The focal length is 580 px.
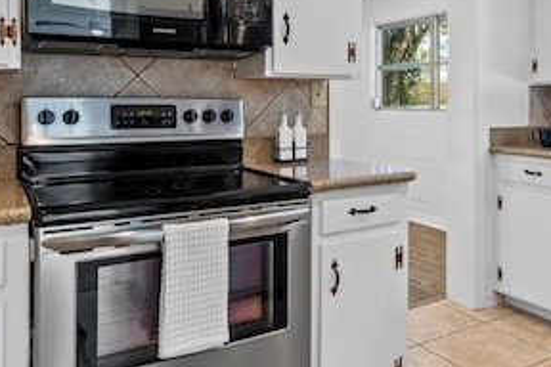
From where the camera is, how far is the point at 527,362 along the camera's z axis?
2.75 metres

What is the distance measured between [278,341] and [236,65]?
1.14 meters

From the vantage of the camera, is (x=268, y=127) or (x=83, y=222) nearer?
(x=83, y=222)

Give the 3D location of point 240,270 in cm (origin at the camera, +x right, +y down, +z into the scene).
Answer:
(-10, 27, 197)

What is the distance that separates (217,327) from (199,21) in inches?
40.7

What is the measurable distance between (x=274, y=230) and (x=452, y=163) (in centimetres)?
188

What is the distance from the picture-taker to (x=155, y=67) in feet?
7.84

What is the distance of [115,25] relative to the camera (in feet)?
6.48

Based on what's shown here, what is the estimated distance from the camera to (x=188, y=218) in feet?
6.00

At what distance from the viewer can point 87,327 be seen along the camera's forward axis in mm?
1777

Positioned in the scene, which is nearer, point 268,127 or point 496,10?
point 268,127

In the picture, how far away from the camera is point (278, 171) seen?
2.38 meters

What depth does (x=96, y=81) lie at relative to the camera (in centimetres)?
229

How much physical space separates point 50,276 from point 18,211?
0.63 ft

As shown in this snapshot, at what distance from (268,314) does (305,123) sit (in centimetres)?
98

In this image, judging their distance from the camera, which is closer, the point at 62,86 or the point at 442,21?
the point at 62,86

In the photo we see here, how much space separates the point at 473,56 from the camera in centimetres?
325

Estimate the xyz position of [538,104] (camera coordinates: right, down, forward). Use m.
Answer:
(1.70, -0.50, 3.50)

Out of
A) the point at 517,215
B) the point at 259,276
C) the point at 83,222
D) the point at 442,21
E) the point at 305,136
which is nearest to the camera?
the point at 83,222

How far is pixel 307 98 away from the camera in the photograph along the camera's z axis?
2697 millimetres

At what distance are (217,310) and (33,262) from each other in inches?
20.3

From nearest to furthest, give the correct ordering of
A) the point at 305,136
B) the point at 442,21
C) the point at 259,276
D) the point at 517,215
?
the point at 259,276
the point at 305,136
the point at 517,215
the point at 442,21

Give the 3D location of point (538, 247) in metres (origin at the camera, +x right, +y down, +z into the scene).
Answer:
(1.47, 0.36, 3.12)
